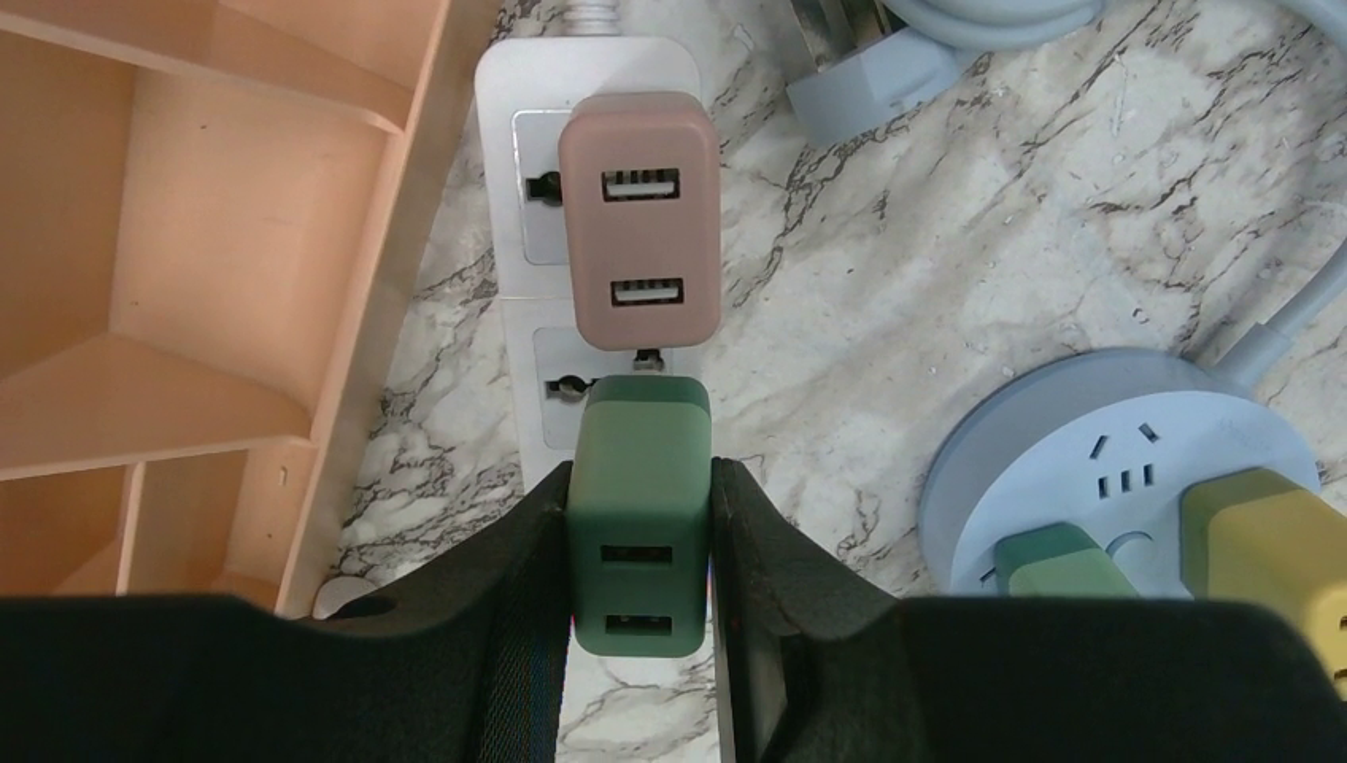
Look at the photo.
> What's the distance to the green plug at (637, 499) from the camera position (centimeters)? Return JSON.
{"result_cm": 11.8}
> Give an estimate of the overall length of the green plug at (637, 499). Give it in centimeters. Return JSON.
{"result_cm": 5.6}
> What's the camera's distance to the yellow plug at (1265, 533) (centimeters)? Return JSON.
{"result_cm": 17.1}
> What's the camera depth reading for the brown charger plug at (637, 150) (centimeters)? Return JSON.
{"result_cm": 10.7}
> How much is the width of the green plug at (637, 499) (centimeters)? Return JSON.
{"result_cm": 2.4}
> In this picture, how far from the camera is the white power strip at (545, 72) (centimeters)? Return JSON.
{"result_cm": 14.3}
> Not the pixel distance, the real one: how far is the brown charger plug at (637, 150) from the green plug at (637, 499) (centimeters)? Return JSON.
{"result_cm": 5.7}
